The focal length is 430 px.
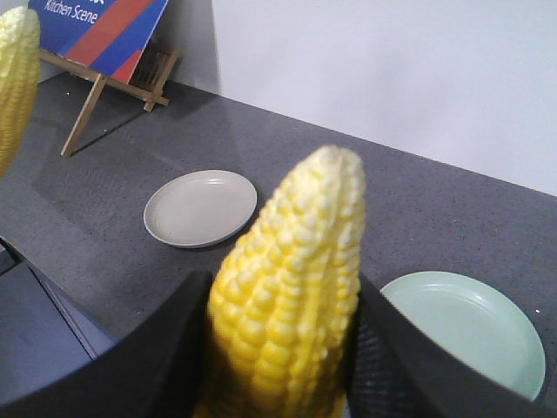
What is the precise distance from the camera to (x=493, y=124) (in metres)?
0.73

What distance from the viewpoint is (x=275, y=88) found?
40.58 inches

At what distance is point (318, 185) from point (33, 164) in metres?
1.06

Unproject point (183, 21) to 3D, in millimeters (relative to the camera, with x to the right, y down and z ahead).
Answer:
(-255, -447, 1115)

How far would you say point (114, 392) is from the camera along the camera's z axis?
0.205 feet

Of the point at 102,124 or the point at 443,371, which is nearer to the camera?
the point at 443,371

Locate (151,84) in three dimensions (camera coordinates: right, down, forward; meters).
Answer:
(-0.344, -0.292, 1.144)

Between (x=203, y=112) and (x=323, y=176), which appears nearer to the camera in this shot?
(x=323, y=176)

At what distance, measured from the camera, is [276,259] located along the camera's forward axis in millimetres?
95

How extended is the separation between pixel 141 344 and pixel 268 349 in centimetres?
2.9

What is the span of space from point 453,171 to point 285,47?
44.1 centimetres

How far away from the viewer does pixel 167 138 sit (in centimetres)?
102.2

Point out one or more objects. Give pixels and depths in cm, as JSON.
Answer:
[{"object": "green plate", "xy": [470, 331], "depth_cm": 55.2}, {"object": "beige plate", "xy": [200, 207], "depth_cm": 80.8}, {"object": "wooden easel", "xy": [85, 115], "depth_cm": 99.1}]

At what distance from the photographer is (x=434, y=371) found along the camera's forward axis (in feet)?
0.24

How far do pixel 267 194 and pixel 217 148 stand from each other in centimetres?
22.4

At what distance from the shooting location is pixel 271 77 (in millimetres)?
1022

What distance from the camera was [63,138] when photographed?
105.5cm

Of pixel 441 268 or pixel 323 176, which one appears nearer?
pixel 323 176
